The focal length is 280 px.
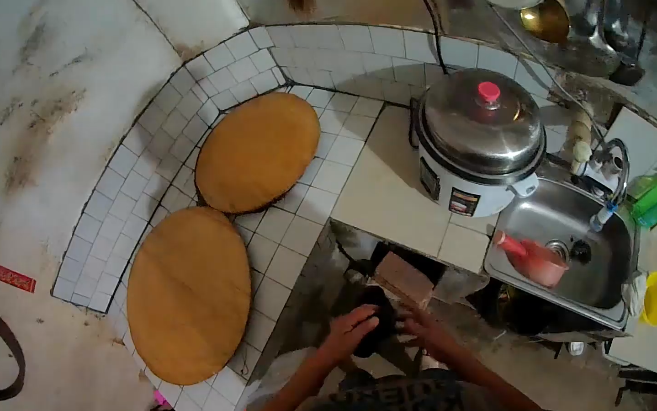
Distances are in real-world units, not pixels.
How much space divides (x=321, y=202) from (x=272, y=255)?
8.24 inches

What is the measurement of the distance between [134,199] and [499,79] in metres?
1.266

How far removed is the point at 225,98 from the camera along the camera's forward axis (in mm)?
1113

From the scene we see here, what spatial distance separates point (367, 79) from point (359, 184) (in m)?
0.353

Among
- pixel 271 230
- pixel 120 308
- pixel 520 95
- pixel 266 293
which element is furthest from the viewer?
pixel 120 308

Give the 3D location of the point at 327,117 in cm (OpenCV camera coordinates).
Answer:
(-0.3, -29.9, 93.2)

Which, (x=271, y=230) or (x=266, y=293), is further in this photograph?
(x=271, y=230)

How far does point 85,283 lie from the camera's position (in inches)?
31.49

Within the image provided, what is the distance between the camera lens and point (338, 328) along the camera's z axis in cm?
45.0

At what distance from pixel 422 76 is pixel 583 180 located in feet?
1.907

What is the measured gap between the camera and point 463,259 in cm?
63.9

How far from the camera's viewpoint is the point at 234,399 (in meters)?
0.636

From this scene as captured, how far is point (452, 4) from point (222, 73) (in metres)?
0.893

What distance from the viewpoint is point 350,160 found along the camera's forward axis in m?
0.854

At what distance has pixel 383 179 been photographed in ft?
2.643

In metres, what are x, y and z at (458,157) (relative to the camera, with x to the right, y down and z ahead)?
(0.253, -0.094, 0.507)

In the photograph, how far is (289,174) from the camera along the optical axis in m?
0.866

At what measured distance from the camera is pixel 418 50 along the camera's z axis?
0.646m

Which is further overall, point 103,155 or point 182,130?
point 182,130

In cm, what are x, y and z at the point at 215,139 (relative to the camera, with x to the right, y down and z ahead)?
(-44.4, -25.8, 102.6)

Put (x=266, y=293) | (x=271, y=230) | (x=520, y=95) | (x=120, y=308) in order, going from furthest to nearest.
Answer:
(x=120, y=308)
(x=271, y=230)
(x=266, y=293)
(x=520, y=95)

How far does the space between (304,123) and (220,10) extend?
0.536m
